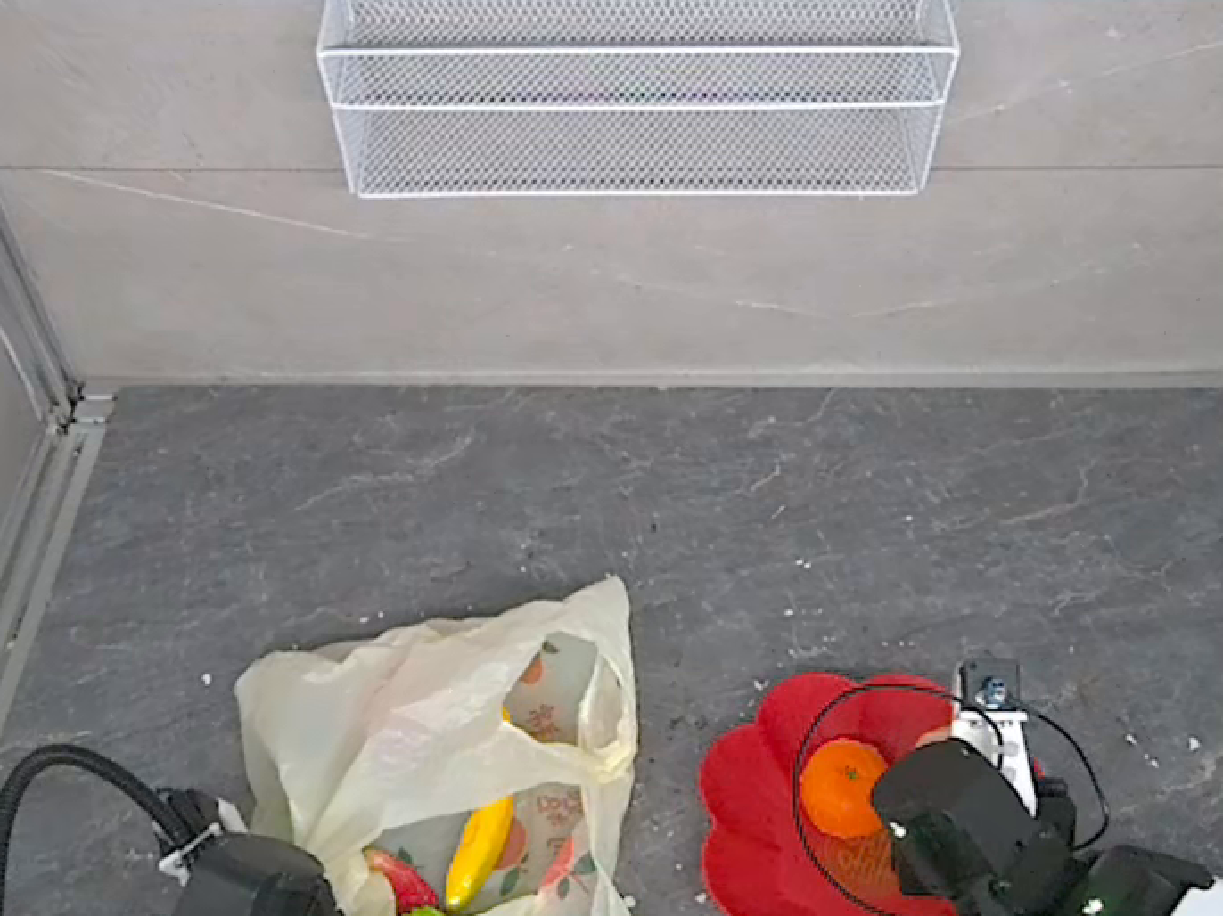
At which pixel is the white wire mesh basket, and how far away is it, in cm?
(432, 95), 95.2 cm
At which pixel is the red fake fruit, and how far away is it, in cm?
(410, 891), 89.2 cm
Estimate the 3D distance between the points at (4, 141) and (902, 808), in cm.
88.8
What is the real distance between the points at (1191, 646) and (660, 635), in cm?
43.0
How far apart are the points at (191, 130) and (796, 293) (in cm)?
53.6
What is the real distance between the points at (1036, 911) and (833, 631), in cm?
42.6
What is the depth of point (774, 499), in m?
1.147
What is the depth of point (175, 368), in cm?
124.6
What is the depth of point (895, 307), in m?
1.206
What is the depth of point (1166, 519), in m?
1.137
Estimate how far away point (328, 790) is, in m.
0.818
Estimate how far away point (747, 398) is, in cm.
122.3
